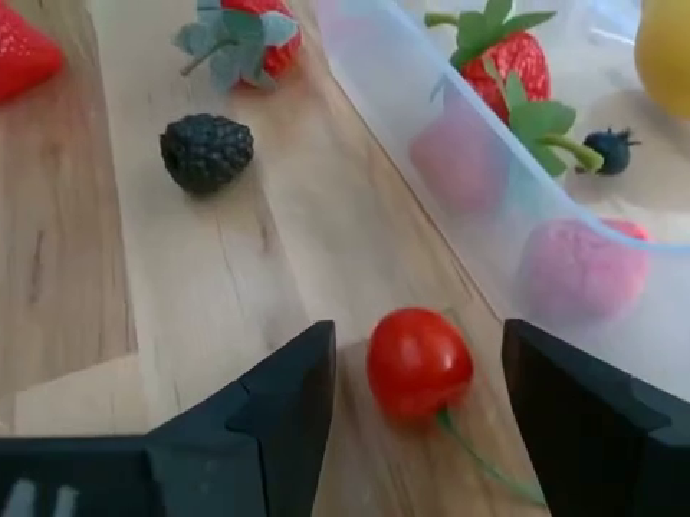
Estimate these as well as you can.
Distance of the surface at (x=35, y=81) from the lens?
It's roughly 18.0 cm from the lens.
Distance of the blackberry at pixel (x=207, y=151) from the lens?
It's roughly 14.0 cm from the lens.
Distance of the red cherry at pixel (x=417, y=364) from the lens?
It's roughly 10.0 cm from the lens.
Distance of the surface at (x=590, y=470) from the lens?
It's roughly 6.7 cm from the lens.
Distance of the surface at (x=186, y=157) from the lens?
It's roughly 13.9 cm from the lens.
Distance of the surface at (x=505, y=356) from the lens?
It's roughly 10.1 cm from the lens.
